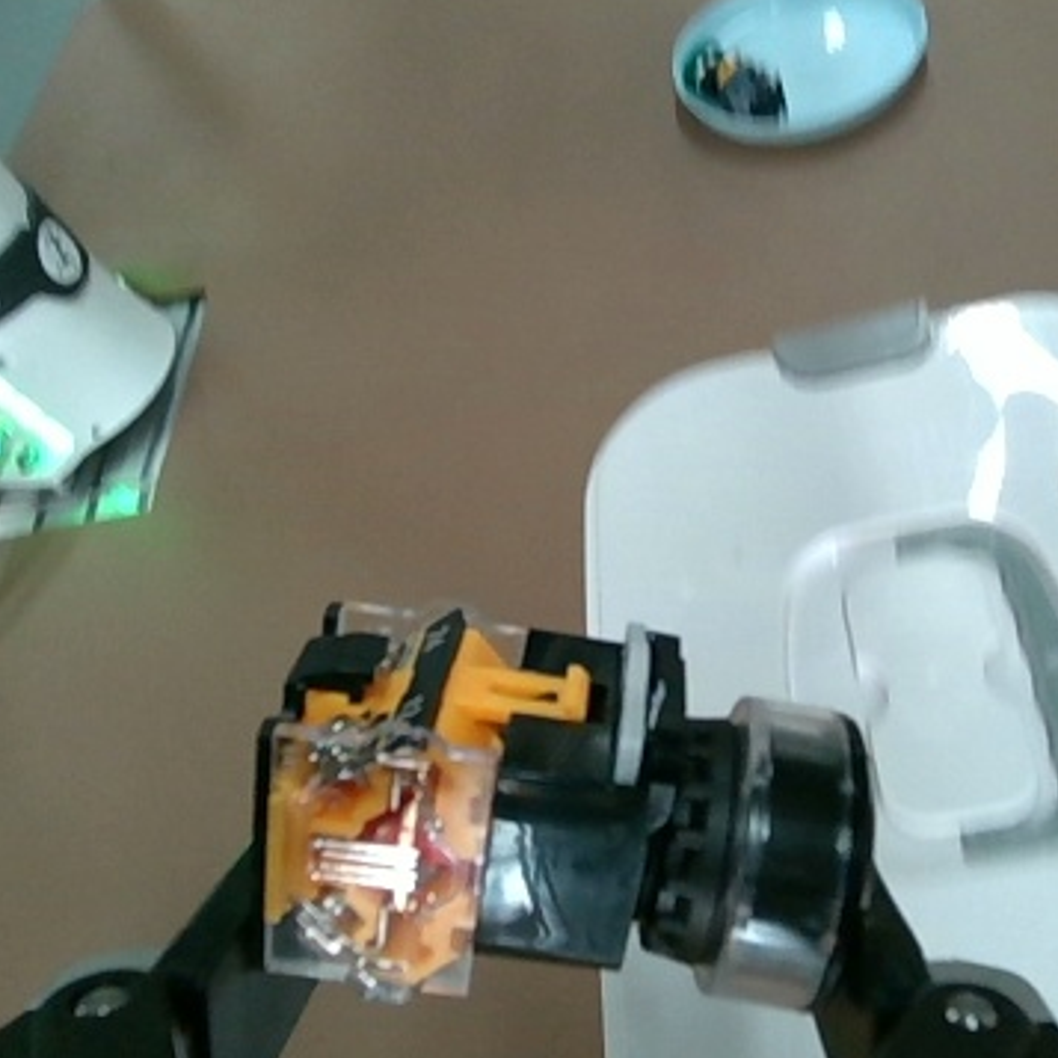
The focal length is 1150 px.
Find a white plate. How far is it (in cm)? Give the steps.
Location: (840, 28)
Edges: (674, 54), (923, 54)
Apparent size = 923 - 674 = 249 px
Real size ≈ 18.2 cm
Distance = focal length · real size / apparent size = 1150 · 18.2 / 249 = 84.1 cm
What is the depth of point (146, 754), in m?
0.638
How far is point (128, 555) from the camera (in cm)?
73.2
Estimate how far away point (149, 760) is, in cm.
63.5
